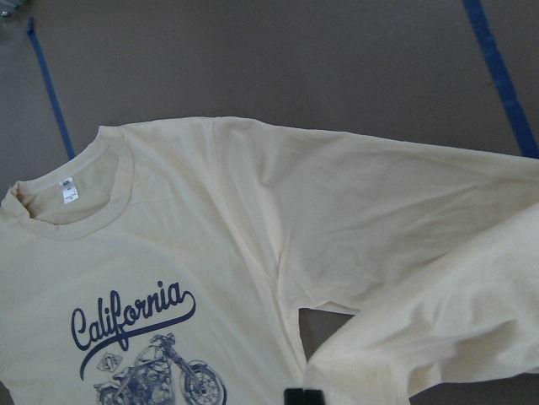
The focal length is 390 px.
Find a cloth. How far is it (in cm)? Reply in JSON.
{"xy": [165, 257], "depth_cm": 37.6}
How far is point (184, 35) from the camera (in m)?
0.361
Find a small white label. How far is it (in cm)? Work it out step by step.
Location: (68, 186)
Endpoints: (66, 179), (71, 201)
Apparent span = sqrt((71 - 66)^2 + (201 - 179)^2) = 23 px
Actual span: about 2.5 cm
Depth = focal length * actual span / apparent span = 390 * 2.5 / 23 = 42.4 cm
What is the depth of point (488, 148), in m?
0.274
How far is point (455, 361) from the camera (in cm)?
26.9
